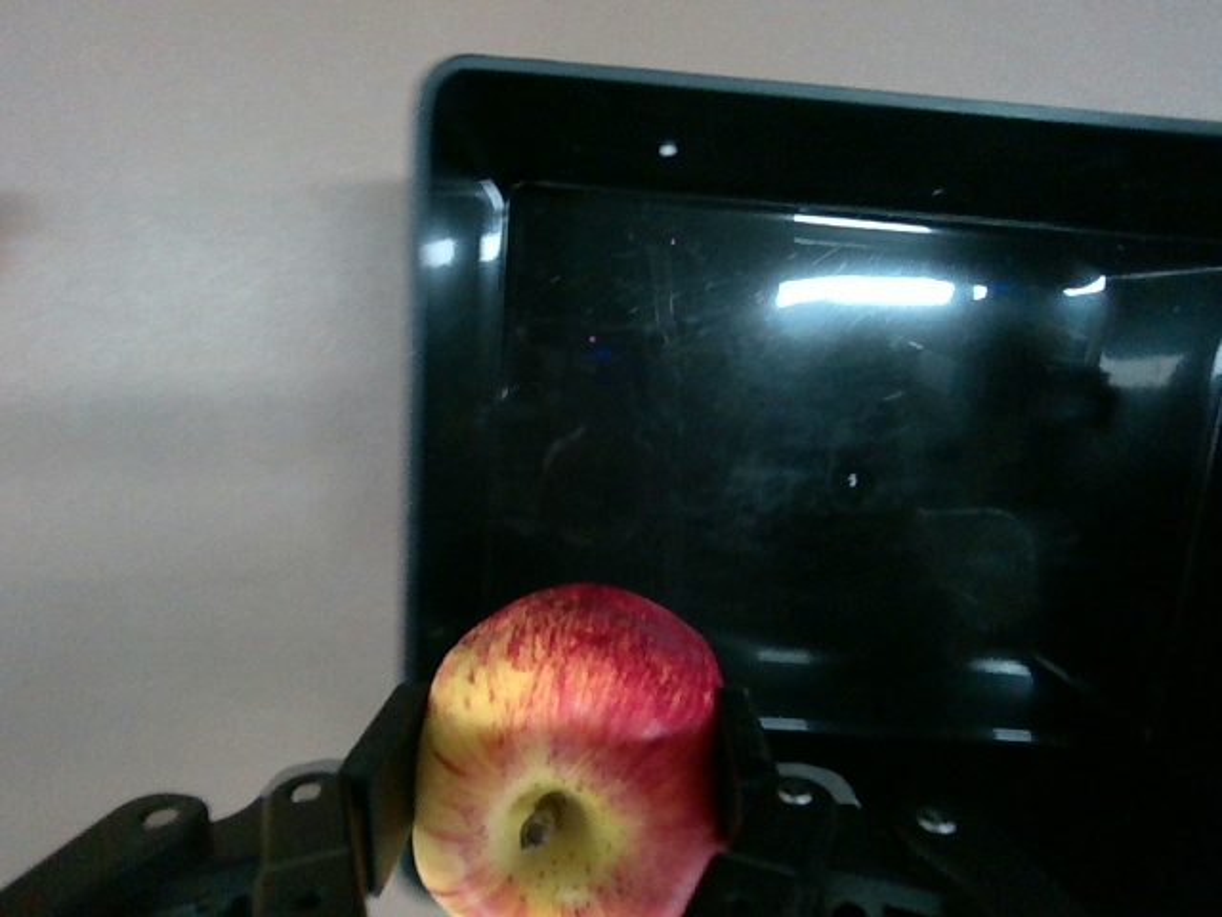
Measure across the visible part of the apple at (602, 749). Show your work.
Actual span: about 5.5 cm
Endpoints: (421, 749), (713, 749)
Span in the image = 713 - 421 = 292 px
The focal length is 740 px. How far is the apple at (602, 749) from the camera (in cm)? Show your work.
Distance = focal length * actual span / span in the image = 740 * 5.5 / 292 = 13.9 cm
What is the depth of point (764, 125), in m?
0.203
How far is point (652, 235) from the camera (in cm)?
28.7
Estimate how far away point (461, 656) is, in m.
0.149
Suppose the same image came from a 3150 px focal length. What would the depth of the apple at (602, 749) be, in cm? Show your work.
Distance = focal length * actual span / span in the image = 3150 * 5.5 / 292 = 59.3 cm
